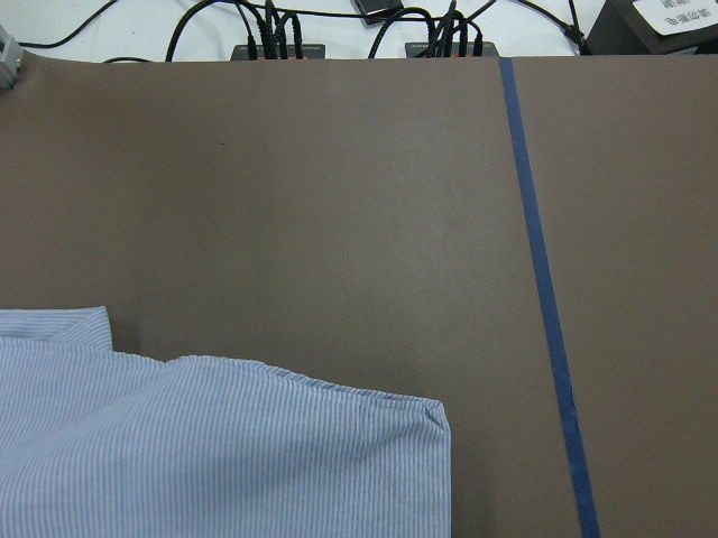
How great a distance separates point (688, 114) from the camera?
39.2 centimetres

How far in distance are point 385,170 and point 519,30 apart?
0.326m

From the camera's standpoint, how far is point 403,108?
389 mm

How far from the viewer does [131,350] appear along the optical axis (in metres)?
0.310

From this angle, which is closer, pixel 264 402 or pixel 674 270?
pixel 264 402

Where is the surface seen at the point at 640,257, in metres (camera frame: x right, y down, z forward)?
(0.184, -0.007, 0.341)

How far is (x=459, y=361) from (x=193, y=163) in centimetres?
22.6

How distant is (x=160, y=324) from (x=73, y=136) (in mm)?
165

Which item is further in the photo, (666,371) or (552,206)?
(552,206)

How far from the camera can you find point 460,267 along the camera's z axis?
1.103 ft

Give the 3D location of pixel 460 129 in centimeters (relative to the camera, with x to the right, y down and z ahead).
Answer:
(7.4, -10.2, 38.2)

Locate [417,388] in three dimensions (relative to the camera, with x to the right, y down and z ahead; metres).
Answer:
(0.034, 0.071, 0.305)

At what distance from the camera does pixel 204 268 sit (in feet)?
1.086

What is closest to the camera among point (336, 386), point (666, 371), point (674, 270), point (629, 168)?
point (336, 386)

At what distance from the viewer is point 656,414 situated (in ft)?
0.984

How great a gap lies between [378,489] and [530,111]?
287 millimetres

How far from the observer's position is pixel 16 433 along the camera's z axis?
288 millimetres

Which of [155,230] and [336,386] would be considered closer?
[336,386]

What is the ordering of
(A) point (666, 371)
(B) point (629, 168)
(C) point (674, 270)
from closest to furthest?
(A) point (666, 371)
(C) point (674, 270)
(B) point (629, 168)

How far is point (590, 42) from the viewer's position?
21.04 inches

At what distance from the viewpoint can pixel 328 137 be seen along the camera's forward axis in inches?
14.83

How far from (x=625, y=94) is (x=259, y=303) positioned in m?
0.318

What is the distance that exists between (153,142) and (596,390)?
13.24 inches
